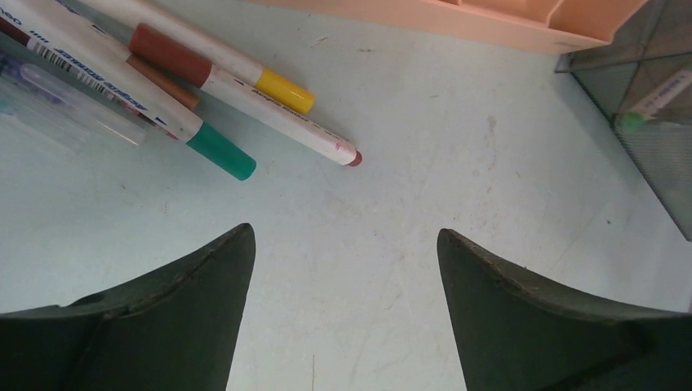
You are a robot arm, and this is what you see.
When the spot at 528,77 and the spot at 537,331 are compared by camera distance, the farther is the spot at 528,77.
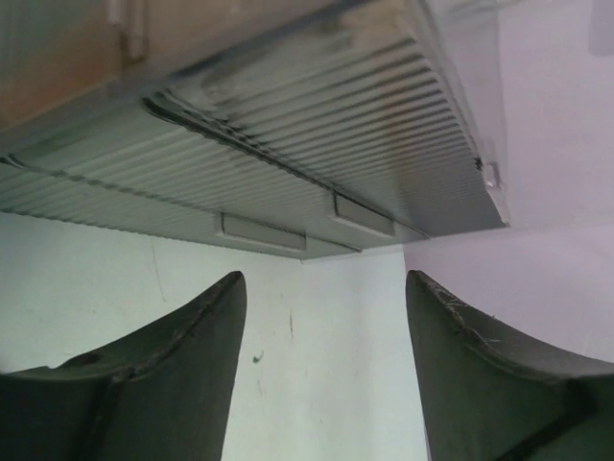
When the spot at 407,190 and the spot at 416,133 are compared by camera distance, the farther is the spot at 407,190.
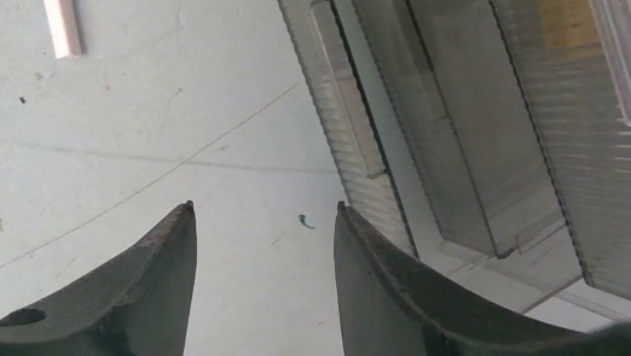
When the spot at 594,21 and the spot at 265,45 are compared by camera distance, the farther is the spot at 265,45.
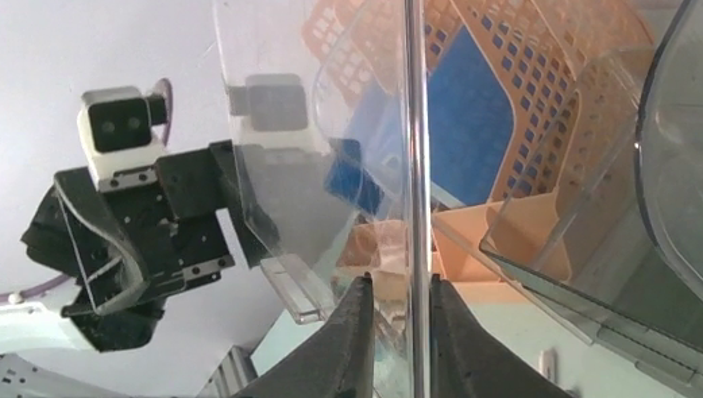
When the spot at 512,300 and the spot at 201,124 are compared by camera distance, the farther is the spot at 201,124.
